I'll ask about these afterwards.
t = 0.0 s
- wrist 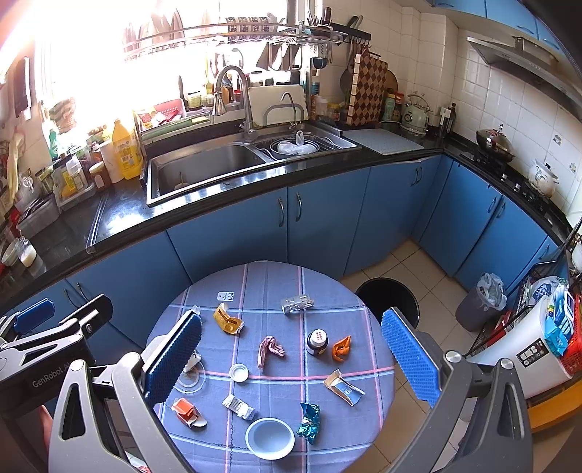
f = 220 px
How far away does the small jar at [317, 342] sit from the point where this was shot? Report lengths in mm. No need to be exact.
Around 406 millimetres
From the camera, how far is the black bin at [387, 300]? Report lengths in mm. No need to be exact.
Around 717 millimetres
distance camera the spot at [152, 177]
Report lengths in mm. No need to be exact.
Around 654 millimetres
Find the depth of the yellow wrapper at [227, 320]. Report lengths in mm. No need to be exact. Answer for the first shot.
Around 475 millimetres
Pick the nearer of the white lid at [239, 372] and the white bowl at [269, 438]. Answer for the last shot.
The white bowl
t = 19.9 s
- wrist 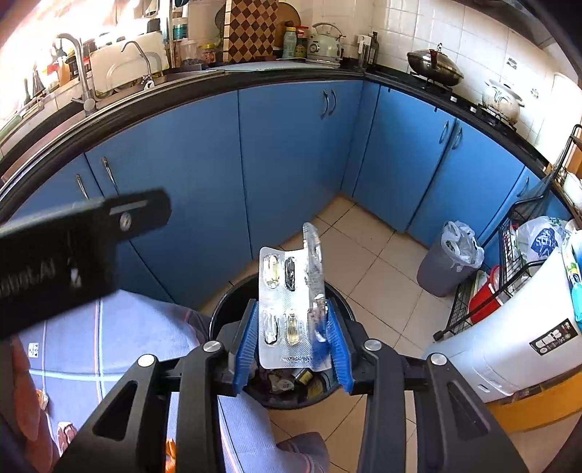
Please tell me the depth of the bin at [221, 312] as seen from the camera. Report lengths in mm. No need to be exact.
Around 323 millimetres
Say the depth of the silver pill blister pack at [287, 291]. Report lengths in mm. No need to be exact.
Around 134 millimetres
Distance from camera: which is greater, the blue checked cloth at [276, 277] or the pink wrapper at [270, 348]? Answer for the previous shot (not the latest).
The blue checked cloth
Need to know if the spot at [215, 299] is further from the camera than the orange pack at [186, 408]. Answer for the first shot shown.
Yes
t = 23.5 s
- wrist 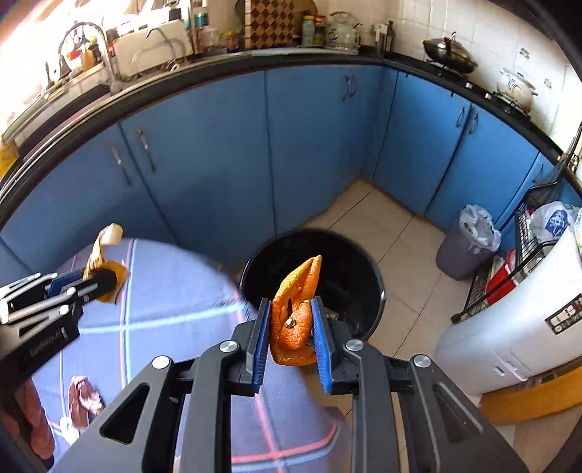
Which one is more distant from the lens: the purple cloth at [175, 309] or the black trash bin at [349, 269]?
The black trash bin
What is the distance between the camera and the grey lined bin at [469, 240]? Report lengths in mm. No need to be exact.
Around 716 millimetres
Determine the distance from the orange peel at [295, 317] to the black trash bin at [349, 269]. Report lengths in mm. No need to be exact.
Around 307 millimetres
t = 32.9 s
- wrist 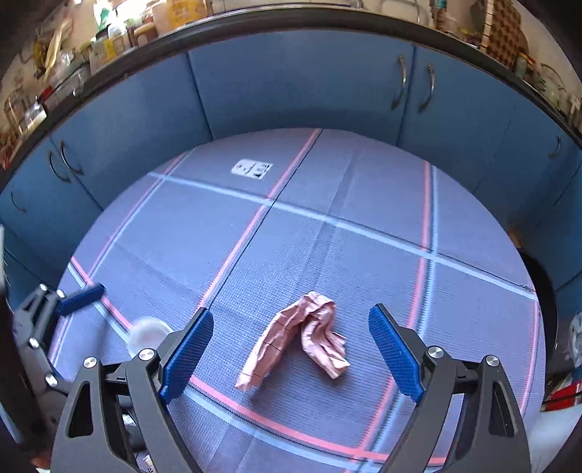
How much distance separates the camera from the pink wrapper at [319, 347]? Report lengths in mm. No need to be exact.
Around 122 millimetres
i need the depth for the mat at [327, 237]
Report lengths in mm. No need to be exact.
Around 182 millimetres
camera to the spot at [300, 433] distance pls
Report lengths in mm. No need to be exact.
Around 106 millimetres
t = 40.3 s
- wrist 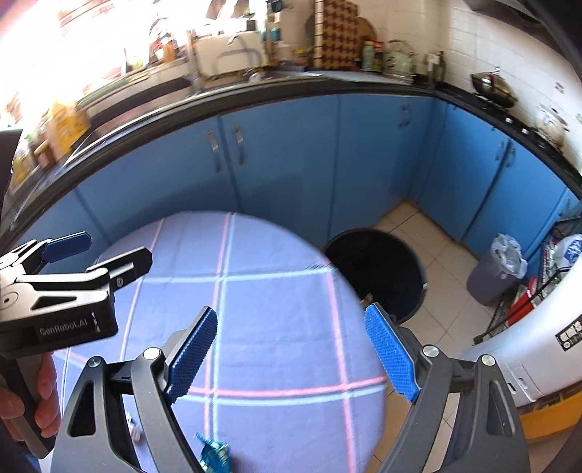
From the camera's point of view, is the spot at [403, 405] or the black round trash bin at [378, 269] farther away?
The spot at [403, 405]
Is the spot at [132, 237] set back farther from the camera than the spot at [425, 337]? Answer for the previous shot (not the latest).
Yes
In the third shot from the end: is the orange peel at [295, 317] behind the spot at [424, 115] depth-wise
No
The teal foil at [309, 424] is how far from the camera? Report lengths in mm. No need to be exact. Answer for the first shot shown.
Around 324 millimetres
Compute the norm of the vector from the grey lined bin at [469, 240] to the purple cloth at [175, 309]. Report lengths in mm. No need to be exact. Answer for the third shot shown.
Around 1013 millimetres
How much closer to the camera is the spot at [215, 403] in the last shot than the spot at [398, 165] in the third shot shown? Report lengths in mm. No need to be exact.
851 millimetres
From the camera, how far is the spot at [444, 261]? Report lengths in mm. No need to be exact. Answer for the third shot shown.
Around 917 millimetres
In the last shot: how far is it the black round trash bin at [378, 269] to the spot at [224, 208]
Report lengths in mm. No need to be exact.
Around 445 millimetres
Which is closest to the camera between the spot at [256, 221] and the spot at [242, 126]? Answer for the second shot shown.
The spot at [242, 126]
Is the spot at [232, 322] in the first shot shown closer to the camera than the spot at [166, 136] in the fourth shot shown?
No
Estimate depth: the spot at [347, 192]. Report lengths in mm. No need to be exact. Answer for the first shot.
Around 821 millimetres
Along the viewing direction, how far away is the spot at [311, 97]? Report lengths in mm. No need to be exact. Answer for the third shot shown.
Around 597 millimetres
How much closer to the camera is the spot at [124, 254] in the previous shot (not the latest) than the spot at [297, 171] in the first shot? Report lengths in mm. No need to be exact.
460 millimetres
